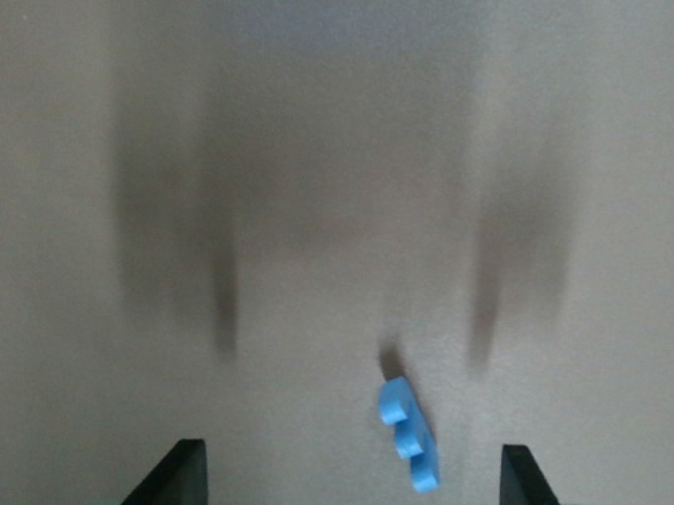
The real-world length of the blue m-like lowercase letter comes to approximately 4.0 centimetres.
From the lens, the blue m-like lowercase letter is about 17.5 centimetres away.
